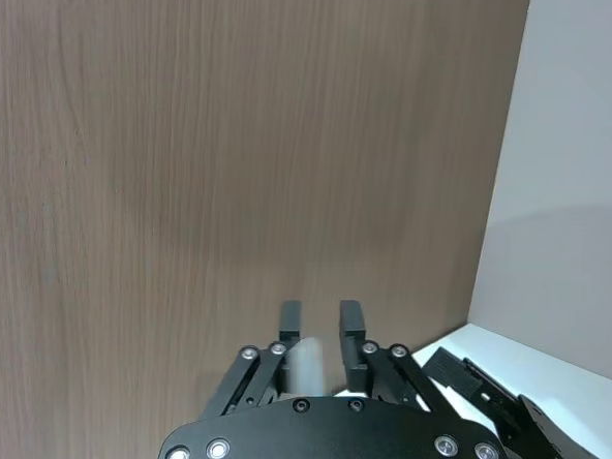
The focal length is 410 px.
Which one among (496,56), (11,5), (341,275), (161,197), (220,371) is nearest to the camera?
(11,5)

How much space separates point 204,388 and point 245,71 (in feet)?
0.910

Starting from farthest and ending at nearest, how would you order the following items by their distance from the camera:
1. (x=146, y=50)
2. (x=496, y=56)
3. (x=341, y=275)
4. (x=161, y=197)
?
(x=496, y=56) → (x=341, y=275) → (x=161, y=197) → (x=146, y=50)

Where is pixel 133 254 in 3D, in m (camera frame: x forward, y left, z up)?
(0.292, 0.124, -0.018)

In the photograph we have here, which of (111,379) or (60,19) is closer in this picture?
(60,19)

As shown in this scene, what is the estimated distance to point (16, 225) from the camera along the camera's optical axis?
0.237 m

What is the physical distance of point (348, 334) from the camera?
6.67 inches

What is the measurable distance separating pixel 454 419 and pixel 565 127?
0.639 m

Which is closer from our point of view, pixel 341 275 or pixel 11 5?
pixel 11 5

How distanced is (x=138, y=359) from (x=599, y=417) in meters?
0.610

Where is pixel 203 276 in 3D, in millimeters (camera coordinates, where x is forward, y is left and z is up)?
(338, 86, -39)

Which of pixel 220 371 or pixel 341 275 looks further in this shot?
pixel 341 275

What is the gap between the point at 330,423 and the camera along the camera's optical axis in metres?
0.127

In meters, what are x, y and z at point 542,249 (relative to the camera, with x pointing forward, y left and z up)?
(0.667, -0.390, -0.033)

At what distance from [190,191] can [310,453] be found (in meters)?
0.234

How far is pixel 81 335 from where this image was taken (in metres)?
0.280

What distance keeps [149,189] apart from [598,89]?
629mm

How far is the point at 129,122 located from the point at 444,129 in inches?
16.45

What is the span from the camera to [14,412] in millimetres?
262

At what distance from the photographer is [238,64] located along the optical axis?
1.026 feet

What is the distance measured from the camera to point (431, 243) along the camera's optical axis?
1.996 ft

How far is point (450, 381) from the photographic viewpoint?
0.857 feet

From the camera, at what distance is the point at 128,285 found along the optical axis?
29.5cm
